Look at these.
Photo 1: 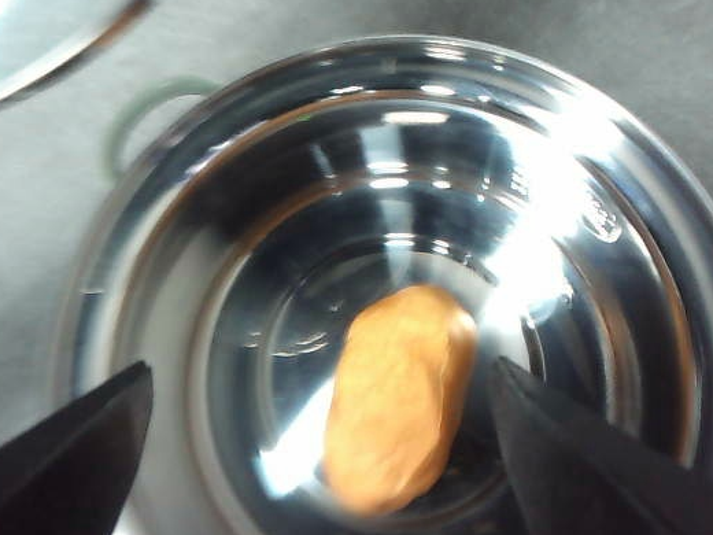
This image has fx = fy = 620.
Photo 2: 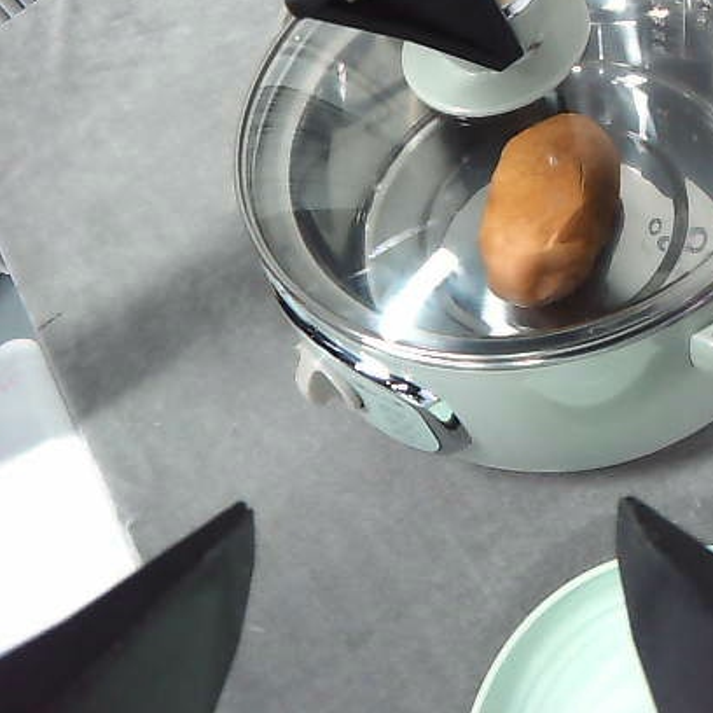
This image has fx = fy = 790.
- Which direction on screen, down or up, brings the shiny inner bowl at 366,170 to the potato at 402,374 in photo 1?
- Down
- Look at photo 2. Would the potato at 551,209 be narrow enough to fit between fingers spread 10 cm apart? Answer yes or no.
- Yes
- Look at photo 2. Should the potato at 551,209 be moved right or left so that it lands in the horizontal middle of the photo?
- Left
